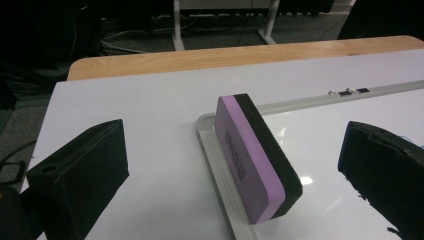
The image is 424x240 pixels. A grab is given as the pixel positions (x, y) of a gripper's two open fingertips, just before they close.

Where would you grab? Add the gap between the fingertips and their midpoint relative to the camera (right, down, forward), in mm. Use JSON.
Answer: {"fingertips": [[200, 144], [273, 129]], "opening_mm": 77, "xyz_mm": [26, 16, 212]}

